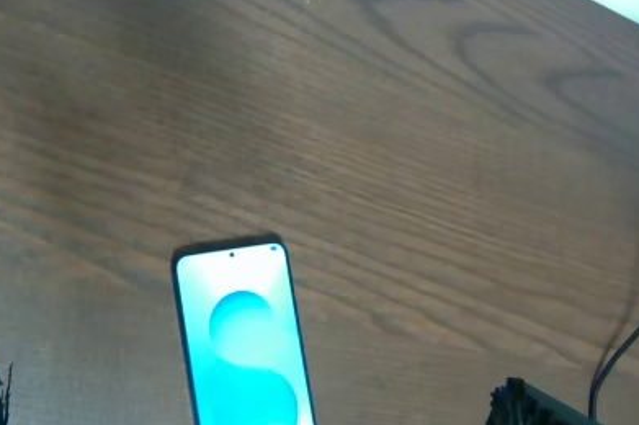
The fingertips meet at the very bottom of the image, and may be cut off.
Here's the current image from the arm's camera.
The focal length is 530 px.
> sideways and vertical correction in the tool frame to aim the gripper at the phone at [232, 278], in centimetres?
left: 0.8, then down: 10.1
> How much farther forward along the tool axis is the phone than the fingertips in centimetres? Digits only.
20.8
